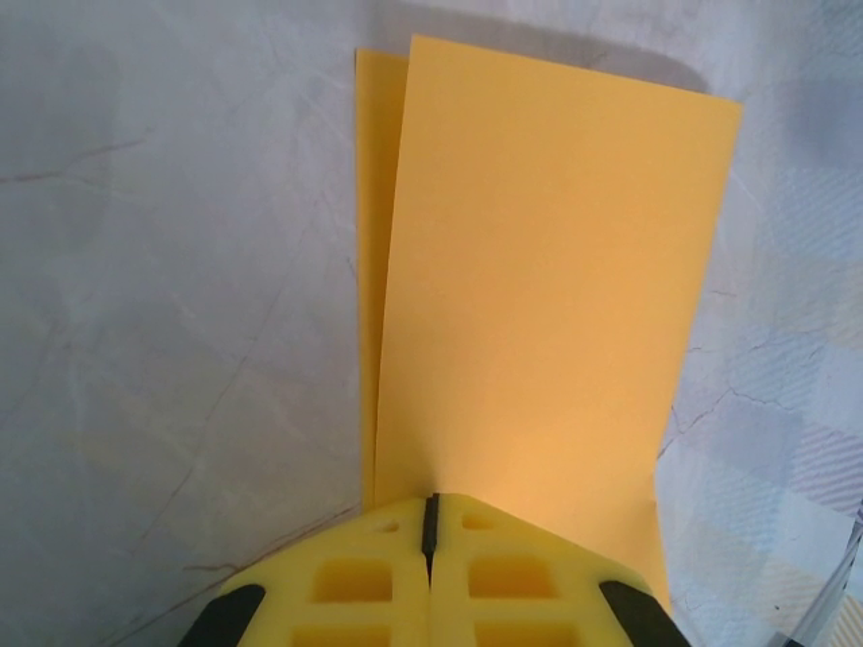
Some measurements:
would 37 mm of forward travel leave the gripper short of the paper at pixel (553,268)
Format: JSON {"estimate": false}
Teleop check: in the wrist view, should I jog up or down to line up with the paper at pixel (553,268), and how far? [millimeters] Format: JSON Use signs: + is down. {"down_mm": -39}
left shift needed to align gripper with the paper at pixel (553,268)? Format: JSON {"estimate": false}
